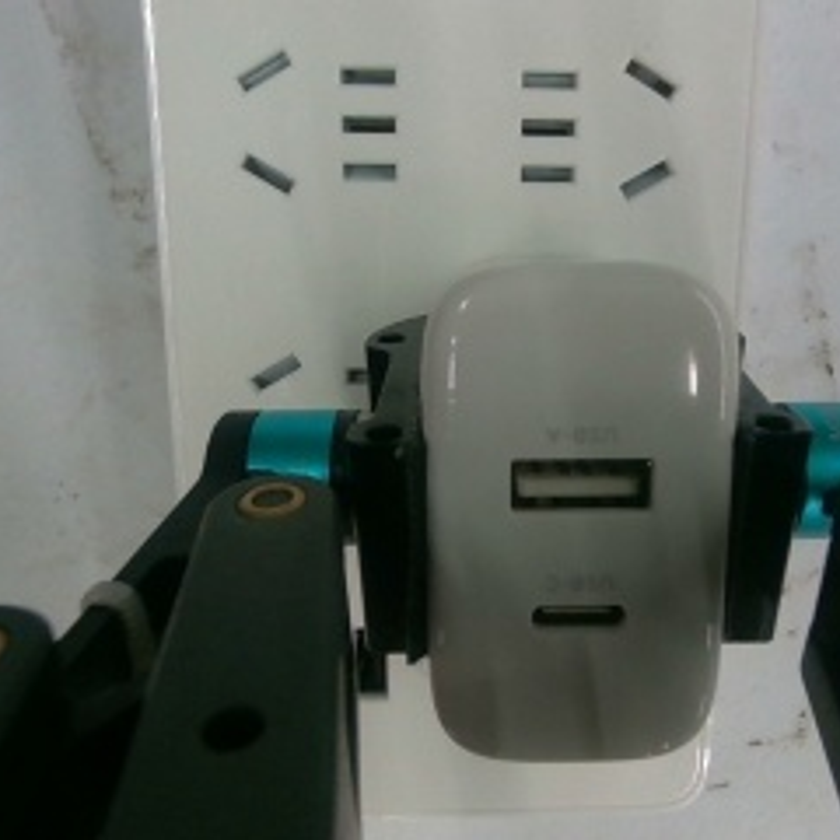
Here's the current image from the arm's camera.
**So how long's the white plug adapter? Answer in a sentence.**
At full length, the white plug adapter measures close to 4.3 centimeters.

**What does the white plug adapter measure across? Answer in a sentence.**
The white plug adapter measures 2.5 centimeters across.

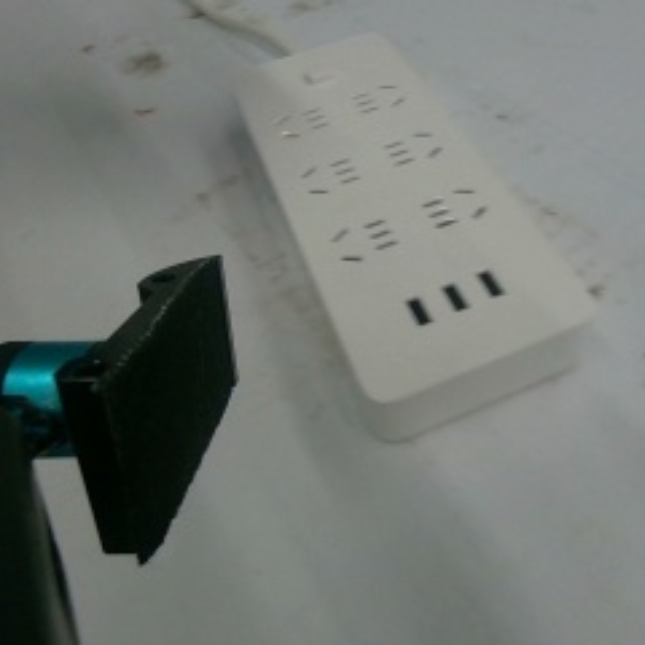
**What does the power strip measure across? Answer in a sentence.**
The power strip measures 8.5 centimeters across.

